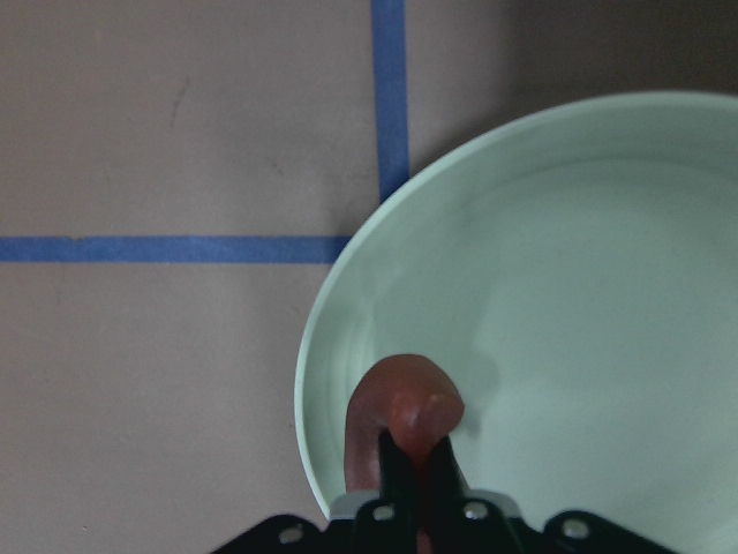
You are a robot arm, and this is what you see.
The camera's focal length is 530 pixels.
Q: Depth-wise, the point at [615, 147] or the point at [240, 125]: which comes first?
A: Should be the point at [615, 147].
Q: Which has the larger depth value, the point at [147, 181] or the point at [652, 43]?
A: It's the point at [147, 181].
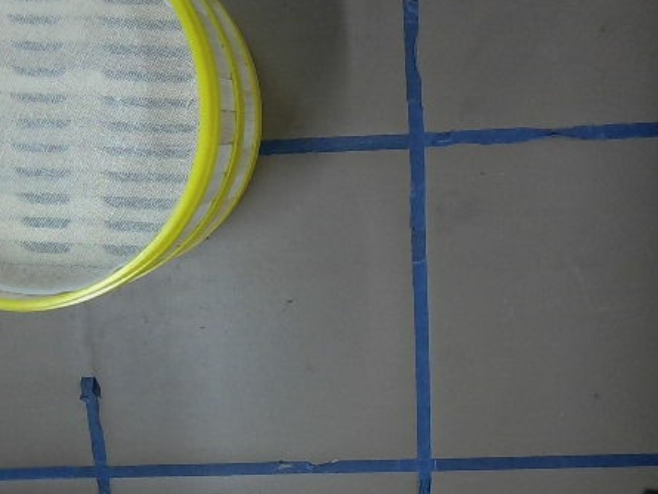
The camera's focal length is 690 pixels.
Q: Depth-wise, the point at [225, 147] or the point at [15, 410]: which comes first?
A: Should be the point at [225, 147].
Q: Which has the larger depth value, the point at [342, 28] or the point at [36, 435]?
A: It's the point at [36, 435].
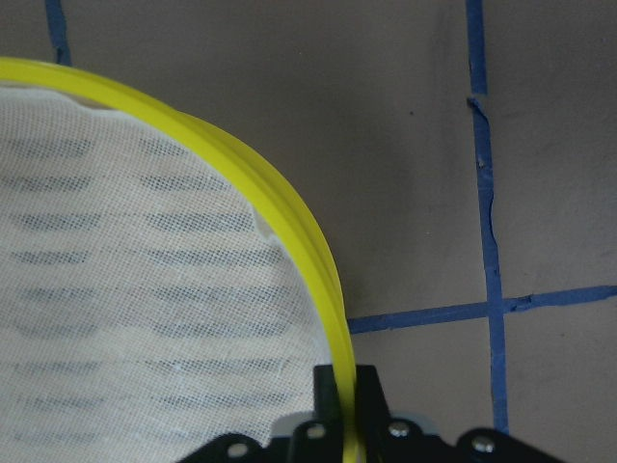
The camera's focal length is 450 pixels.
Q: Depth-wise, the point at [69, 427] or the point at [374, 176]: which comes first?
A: Should be the point at [69, 427].
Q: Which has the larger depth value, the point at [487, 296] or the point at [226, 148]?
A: It's the point at [487, 296].
